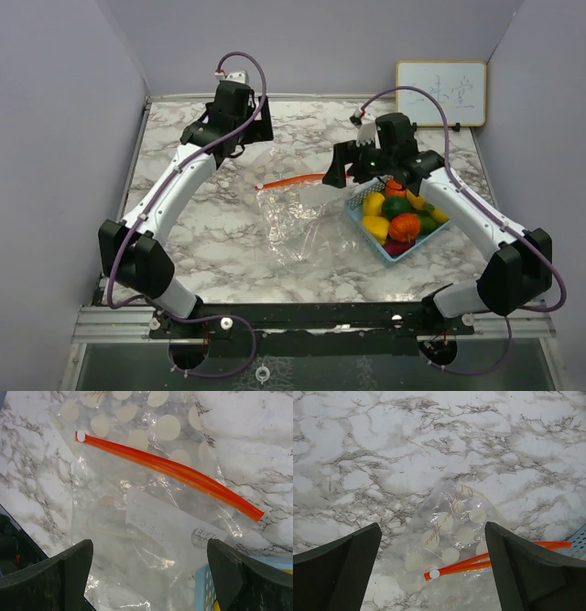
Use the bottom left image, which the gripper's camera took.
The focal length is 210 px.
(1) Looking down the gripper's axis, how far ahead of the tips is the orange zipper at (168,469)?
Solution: 10.3 cm
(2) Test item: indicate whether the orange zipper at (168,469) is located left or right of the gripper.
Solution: Right
